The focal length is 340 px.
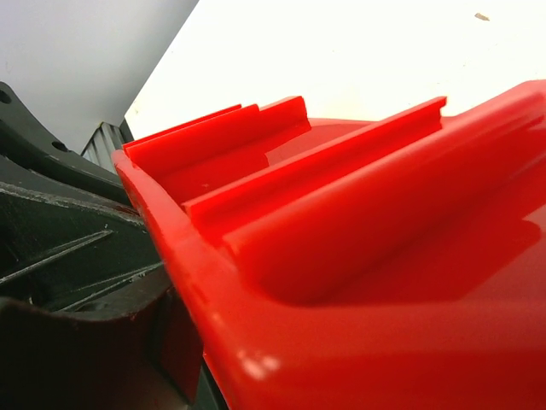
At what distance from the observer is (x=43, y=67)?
51.1 centimetres

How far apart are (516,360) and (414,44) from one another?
29.5 centimetres

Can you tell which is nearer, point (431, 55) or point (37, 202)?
point (37, 202)

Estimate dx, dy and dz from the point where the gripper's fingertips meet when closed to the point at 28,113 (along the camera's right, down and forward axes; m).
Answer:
(-0.113, -0.062, 0.010)

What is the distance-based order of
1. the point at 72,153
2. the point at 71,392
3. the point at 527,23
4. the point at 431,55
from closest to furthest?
the point at 71,392 < the point at 72,153 < the point at 527,23 < the point at 431,55

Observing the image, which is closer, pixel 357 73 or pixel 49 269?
pixel 49 269

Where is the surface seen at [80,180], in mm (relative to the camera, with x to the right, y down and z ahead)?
(-85, -10, 149)

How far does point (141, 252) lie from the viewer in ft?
0.462

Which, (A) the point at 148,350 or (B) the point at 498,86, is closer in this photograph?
(A) the point at 148,350

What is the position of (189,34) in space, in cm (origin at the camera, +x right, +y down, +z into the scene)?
(-12.2, -25.4, 50.0)

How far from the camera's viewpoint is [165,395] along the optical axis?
0.259ft

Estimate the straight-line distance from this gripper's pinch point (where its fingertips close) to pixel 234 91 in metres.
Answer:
0.299

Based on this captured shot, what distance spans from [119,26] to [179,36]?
0.099 metres

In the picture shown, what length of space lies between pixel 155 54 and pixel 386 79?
1.467 ft

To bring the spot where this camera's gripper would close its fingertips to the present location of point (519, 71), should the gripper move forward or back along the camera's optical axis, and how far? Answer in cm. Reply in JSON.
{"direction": "forward", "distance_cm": 7.3}

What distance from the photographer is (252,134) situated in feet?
0.431

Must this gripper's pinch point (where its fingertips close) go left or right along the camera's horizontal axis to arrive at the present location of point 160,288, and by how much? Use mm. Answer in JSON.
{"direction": "left", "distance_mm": 26}

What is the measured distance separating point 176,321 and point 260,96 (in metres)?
0.324

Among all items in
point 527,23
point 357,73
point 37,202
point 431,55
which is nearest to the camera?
point 37,202

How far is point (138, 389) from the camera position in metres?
0.066

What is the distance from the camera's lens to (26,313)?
3.8cm

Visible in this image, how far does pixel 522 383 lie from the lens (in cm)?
3.4

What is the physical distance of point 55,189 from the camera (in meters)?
0.130

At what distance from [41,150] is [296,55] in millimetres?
277

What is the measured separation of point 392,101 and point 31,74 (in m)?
0.534

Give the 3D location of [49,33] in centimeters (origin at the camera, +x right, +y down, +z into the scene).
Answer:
(-32.6, -24.9, 48.7)

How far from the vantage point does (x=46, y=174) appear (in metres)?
0.149
